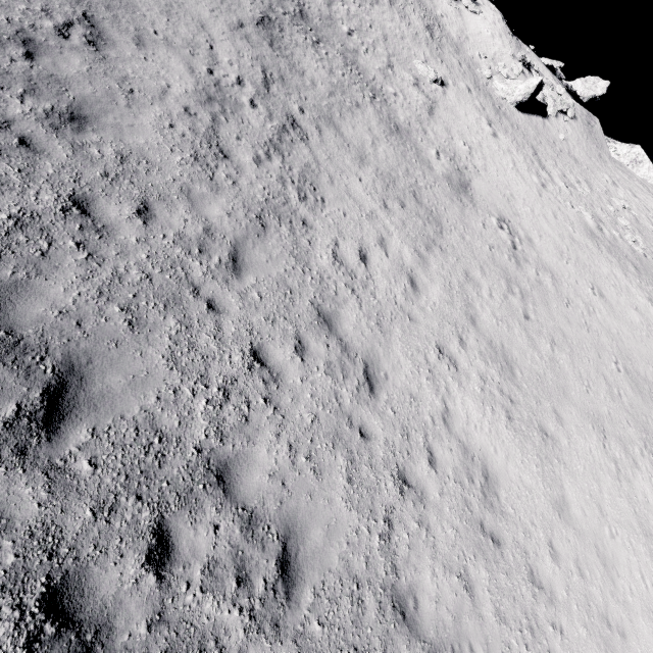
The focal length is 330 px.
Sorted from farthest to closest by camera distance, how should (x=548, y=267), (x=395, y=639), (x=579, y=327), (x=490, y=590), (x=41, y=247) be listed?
(x=548, y=267)
(x=579, y=327)
(x=490, y=590)
(x=395, y=639)
(x=41, y=247)

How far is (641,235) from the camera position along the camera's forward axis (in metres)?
23.9

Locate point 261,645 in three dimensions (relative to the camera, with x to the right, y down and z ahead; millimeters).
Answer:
(-892, 4391, 4496)

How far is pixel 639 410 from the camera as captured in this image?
506 inches

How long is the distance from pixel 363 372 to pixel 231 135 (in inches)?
296

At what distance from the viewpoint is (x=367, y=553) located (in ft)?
19.5

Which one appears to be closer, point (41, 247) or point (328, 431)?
point (41, 247)

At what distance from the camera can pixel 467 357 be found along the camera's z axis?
33.5 feet

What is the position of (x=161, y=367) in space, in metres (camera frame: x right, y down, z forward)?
(-2.70, 0.68, 5.36)

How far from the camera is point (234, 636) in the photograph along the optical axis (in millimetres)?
4375

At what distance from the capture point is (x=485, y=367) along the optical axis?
10359mm

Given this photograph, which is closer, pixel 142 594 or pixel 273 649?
pixel 142 594

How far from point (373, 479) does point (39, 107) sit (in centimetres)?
963

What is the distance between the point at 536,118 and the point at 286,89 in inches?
1013

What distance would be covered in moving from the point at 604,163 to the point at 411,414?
123ft

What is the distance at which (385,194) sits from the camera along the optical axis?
1236 centimetres

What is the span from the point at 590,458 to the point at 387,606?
348 inches

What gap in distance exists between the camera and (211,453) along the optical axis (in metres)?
5.22

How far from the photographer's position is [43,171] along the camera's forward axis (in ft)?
18.4

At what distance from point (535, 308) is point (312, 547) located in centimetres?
1253

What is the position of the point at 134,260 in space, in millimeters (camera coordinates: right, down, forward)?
(-3472, -1188, 5895)

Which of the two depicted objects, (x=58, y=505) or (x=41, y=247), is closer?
(x=58, y=505)

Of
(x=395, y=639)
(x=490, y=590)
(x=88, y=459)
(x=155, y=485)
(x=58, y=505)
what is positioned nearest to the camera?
(x=58, y=505)
